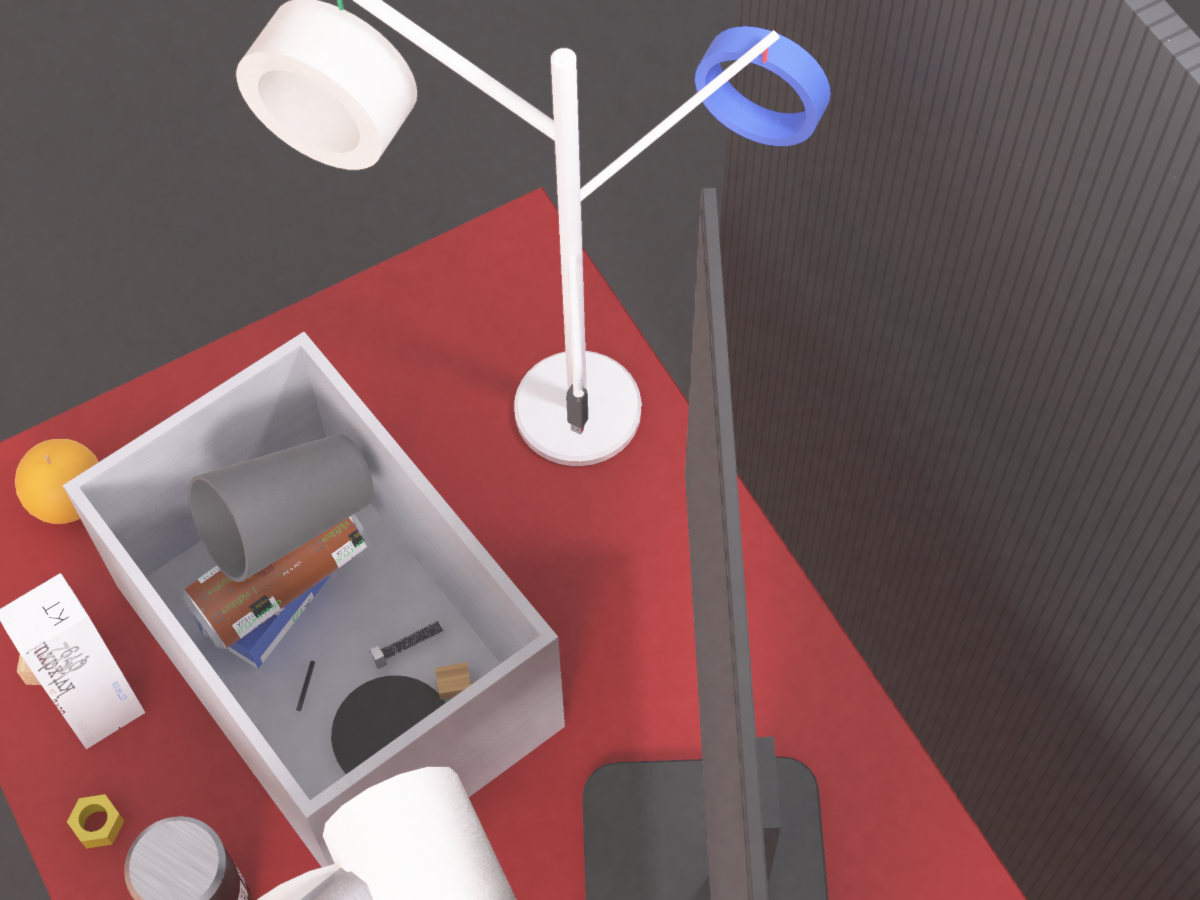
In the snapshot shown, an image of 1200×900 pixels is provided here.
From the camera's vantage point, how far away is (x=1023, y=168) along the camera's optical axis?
1.35 m

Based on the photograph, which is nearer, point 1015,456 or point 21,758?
point 21,758

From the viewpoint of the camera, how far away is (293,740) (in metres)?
1.48

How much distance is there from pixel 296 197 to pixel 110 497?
1.10 metres

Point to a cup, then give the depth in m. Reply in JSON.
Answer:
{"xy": [277, 502], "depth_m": 1.377}

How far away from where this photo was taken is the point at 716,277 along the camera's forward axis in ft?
3.61

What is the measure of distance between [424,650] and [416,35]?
475 mm

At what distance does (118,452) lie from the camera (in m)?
1.40

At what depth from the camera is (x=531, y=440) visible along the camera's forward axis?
1579 millimetres

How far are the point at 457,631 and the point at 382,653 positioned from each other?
0.06m

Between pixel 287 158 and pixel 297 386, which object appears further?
pixel 287 158

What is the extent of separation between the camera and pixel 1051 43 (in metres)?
1.25

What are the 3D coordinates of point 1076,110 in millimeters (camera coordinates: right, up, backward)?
(297, 211, -1256)

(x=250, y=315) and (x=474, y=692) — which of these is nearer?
(x=474, y=692)

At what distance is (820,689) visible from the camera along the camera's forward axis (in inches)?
58.78

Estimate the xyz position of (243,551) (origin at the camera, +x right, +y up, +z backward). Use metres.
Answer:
(-0.252, -0.072, -1.425)

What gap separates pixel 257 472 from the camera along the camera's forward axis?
1.38 m

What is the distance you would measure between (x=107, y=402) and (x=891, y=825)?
69.7 centimetres
